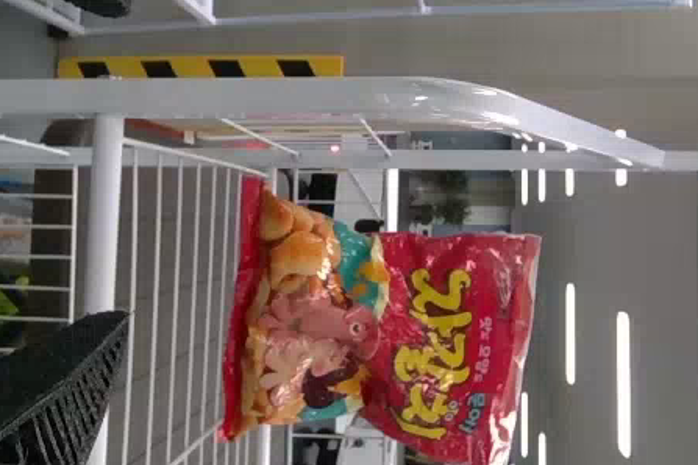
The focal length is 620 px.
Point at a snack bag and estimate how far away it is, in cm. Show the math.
Location: (445, 364)
Opposite edges: (436, 460), (459, 236)
Size in pixels = √((459 - 436)² + (460 - 236)²) = 225 px
Real size ≈ 15.3 cm
Depth = focal length · real size / size in pixels = 620 · 15.3 / 225 = 42.2 cm
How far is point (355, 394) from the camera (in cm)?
42.5
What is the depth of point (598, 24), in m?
1.518
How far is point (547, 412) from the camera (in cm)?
587.3
